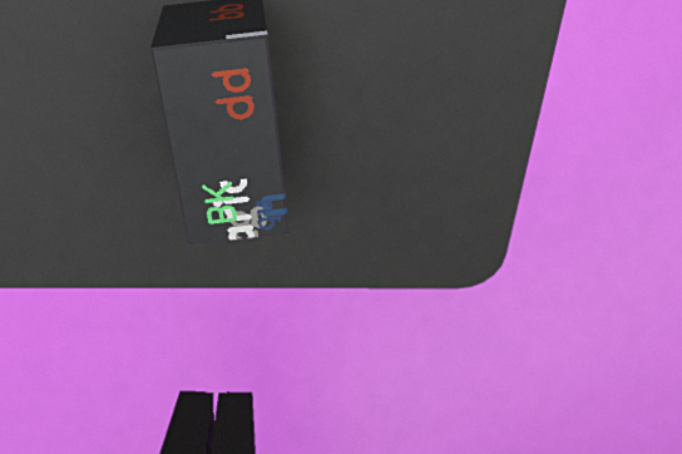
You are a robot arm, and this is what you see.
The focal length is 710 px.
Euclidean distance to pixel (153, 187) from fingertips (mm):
144
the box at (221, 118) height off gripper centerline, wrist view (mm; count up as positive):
29
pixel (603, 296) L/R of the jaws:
right
